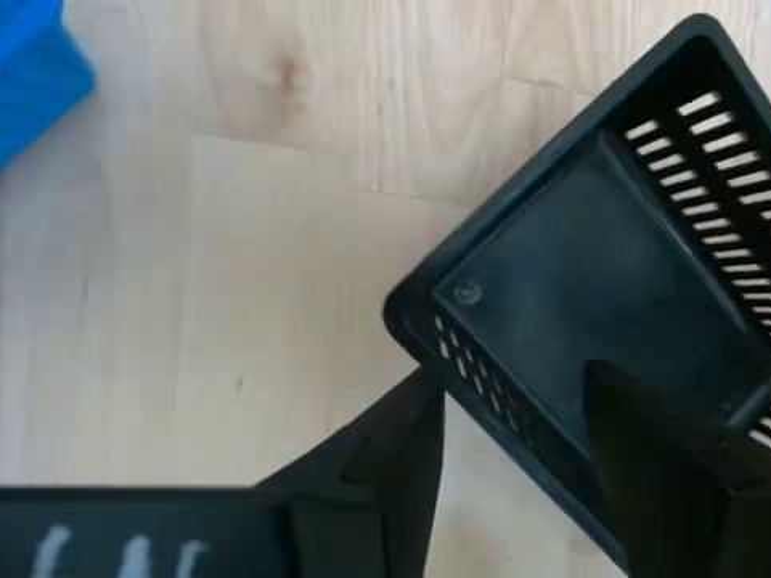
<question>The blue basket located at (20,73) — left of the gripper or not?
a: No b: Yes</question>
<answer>b</answer>
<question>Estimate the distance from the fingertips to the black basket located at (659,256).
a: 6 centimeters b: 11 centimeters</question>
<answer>b</answer>
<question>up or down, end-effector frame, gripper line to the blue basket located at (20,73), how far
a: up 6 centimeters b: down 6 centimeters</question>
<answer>a</answer>
